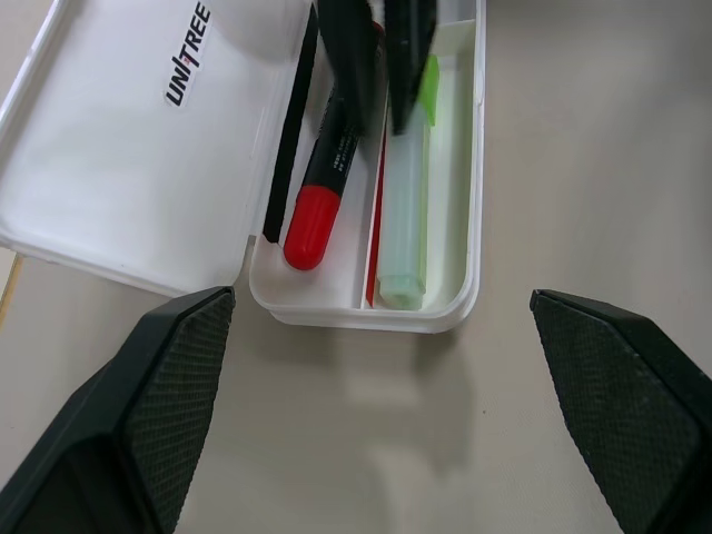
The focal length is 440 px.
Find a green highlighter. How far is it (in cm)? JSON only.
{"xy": [404, 205], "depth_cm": 14.9}
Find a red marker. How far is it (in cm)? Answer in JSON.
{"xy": [335, 147], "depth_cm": 16.6}
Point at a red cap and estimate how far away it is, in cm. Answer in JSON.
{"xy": [317, 203], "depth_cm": 15.9}
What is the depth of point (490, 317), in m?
0.149
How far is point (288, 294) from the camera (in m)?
0.162
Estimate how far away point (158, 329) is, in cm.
7.1
